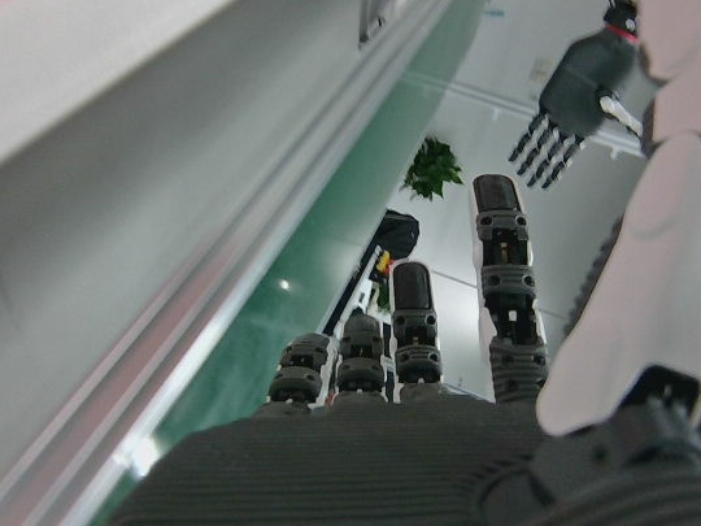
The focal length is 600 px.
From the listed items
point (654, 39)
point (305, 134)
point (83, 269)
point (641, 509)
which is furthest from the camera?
point (83, 269)

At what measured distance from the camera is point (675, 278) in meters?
0.077

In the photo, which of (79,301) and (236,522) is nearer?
(236,522)

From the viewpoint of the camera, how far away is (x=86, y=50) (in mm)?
517

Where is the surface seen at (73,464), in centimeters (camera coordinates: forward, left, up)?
(32.2, 14.4, -10.5)

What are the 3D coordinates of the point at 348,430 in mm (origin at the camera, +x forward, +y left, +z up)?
(91, 0, -25)

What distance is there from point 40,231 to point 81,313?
0.149m

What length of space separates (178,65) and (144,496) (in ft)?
2.190

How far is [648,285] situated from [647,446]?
0.072 feet

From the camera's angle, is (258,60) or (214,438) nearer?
(214,438)

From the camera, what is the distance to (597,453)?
7.2 centimetres

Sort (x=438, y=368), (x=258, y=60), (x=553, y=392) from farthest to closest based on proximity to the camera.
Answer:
(x=258, y=60)
(x=438, y=368)
(x=553, y=392)

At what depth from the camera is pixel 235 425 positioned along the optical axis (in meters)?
0.094

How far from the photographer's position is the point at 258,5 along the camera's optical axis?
80.9 centimetres

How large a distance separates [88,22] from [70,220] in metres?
0.196

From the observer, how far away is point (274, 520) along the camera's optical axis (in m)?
0.075

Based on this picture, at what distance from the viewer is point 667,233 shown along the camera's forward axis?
0.264 feet

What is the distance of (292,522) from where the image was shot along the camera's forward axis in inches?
2.94

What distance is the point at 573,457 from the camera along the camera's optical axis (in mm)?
73

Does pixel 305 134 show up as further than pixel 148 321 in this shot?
Yes

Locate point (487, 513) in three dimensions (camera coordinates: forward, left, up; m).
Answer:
(0.072, -0.016, -0.030)

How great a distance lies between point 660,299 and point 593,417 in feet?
0.058

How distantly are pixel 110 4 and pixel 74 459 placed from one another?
0.385m
